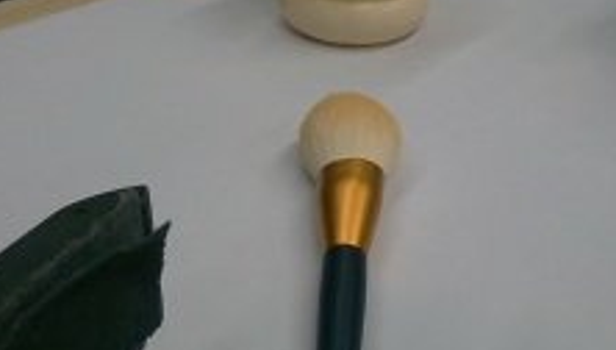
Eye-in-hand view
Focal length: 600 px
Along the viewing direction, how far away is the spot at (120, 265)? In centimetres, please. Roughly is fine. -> The camera is 8 centimetres from the spot at (120, 265).
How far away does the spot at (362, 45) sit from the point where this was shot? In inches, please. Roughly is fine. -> 16 inches.
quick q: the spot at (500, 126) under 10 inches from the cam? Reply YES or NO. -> NO
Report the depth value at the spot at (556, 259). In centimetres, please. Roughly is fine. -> The depth is 24 centimetres.
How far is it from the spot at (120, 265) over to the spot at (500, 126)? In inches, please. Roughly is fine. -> Approximately 11 inches.
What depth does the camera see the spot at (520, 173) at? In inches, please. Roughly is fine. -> About 11 inches.
